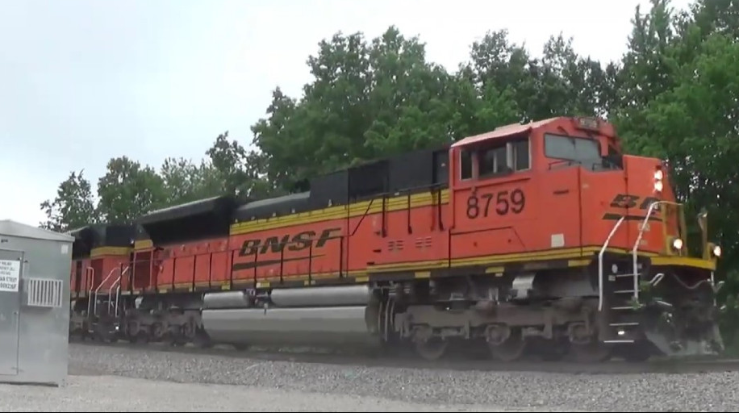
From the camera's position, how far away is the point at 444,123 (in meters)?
29.8

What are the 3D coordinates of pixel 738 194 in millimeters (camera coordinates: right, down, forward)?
(8126, -258, 19756)

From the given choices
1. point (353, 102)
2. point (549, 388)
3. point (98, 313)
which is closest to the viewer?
point (549, 388)

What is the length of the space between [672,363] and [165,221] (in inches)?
550

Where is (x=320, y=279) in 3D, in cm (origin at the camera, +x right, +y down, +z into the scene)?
(-92, 138, 1703)

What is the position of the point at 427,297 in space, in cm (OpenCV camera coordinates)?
(96, 151, 1497)

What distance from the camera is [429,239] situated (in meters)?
14.6

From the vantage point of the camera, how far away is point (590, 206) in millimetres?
12476

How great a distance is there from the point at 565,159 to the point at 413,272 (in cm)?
314

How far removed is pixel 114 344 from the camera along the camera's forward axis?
2289cm

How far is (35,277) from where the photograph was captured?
38.1 feet

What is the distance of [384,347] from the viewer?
15806 millimetres

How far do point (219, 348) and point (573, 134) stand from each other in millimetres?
10895

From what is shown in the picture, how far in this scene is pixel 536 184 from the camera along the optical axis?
13011 millimetres

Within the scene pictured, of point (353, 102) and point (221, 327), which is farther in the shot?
point (353, 102)

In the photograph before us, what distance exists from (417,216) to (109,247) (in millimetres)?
13205

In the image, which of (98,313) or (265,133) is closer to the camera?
(98,313)

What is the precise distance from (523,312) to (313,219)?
18.7 ft

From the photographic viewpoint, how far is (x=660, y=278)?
1226 cm

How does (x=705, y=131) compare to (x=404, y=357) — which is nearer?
(x=404, y=357)

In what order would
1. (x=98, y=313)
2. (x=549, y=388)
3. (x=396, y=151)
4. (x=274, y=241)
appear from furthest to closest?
(x=396, y=151) > (x=98, y=313) > (x=274, y=241) > (x=549, y=388)

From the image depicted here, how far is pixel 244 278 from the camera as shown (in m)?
19.2

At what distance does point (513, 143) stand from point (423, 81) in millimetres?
23787
